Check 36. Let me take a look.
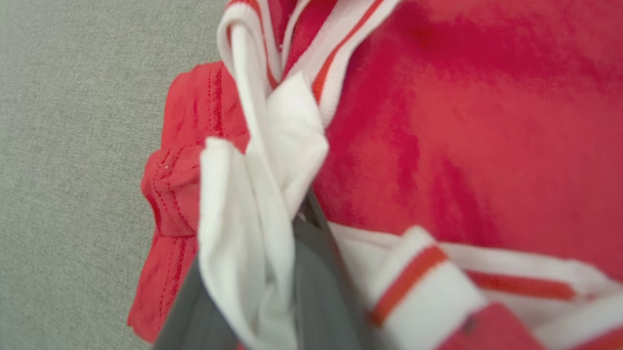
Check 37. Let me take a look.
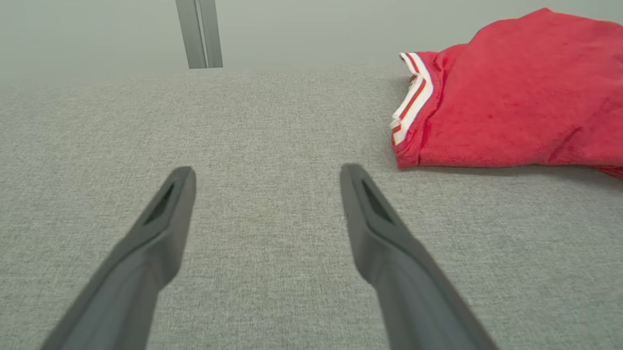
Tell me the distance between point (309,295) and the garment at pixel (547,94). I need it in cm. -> 22.5cm
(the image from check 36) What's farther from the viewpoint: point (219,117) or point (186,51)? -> Farther: point (186,51)
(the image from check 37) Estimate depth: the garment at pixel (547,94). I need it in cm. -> Roughly 28.3cm from the viewpoint.
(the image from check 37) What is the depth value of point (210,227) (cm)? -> Around 23.1cm.
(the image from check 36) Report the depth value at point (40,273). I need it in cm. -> Point (40,273) sits about 20.0cm away.
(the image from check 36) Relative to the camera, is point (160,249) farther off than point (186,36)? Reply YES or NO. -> NO.
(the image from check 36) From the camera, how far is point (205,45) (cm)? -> 19.6cm or so.
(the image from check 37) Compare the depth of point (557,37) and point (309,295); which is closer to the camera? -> The closer one is point (309,295).
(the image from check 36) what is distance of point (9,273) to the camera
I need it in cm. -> It's about 21.1cm away.
